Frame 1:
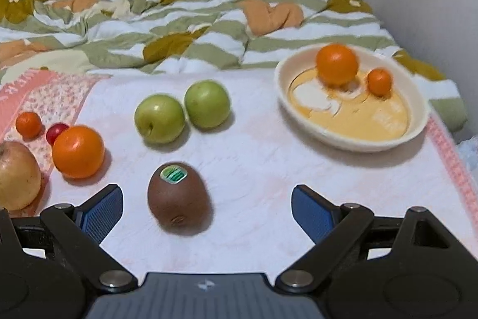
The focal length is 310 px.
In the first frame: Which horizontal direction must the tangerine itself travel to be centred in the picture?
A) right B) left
B)
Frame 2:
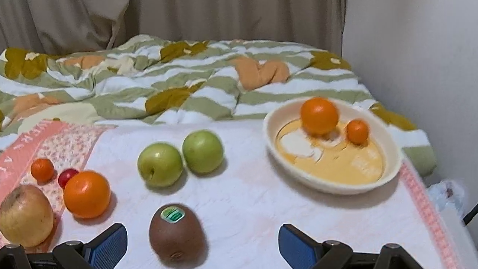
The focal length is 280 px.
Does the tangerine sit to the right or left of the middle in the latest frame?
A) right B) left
A)
